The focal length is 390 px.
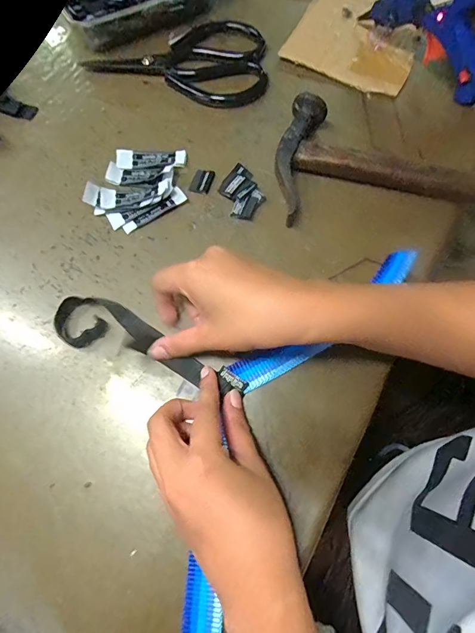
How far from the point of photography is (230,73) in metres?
0.400

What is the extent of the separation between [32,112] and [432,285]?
40.2cm

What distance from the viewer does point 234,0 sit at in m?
0.437

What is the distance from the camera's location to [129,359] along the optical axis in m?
0.311

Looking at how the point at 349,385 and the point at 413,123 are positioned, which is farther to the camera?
the point at 413,123

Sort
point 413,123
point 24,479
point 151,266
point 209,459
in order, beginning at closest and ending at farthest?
point 209,459, point 24,479, point 151,266, point 413,123

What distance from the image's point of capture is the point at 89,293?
0.328m

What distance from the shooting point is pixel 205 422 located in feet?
0.823

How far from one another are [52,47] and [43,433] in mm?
398

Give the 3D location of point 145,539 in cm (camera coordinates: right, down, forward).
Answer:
(-6.3, 15.2, 26.9)

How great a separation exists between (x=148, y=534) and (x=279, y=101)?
401 mm

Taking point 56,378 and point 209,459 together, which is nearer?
point 209,459

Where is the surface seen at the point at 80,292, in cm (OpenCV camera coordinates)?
(-13.1, -2.0, 32.8)

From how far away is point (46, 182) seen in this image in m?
0.365

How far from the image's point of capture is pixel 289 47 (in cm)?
41.2

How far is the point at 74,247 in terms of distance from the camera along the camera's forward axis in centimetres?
34.2

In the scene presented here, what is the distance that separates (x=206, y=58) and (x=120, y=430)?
1.205 feet

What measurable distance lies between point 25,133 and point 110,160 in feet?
0.308

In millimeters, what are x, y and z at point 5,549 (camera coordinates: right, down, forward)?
(-156, 156, 264)

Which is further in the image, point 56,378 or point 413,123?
point 413,123

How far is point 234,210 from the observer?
0.350 m

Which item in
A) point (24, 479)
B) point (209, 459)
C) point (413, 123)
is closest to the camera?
point (209, 459)

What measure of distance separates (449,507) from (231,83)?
0.415 metres
